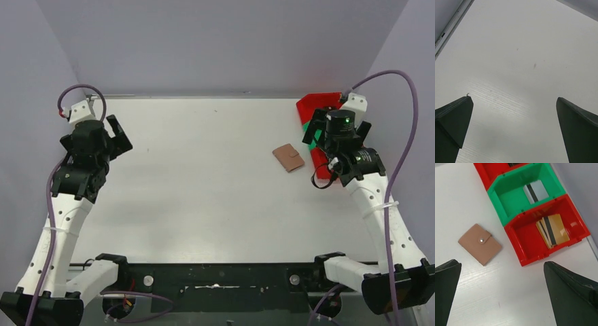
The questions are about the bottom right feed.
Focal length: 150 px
The single card at (535, 191), relative to the gripper: left side or right side? Answer in JSON.
Answer: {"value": "right"}
The card holder at (480, 244) is to the right of the end effector, true? Answer in JSON.
Answer: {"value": false}
In the direction the gripper is pointing, how far off is the card holder at (480, 244)? In centimeters, please. Round it. Answer in JSON.
Answer: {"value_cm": 18}
How far is the single card at (535, 191) in front of your fingers, counting only the direction they point? In centimeters, please. Round it. Answer in JSON.
Answer: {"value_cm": 32}
